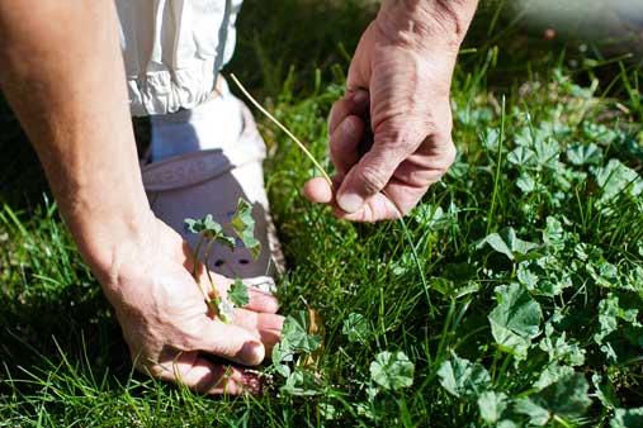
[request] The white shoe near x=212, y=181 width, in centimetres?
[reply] 10.6 cm wide.
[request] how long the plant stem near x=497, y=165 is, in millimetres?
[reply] I make the plant stem near x=497, y=165 about 106 mm.
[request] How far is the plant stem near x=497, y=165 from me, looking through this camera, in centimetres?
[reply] Around 91.7 cm.
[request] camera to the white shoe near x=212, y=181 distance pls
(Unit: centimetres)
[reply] Roughly 104.3 cm from the viewpoint.
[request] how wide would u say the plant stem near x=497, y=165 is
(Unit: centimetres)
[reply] Just about 0.3 cm.
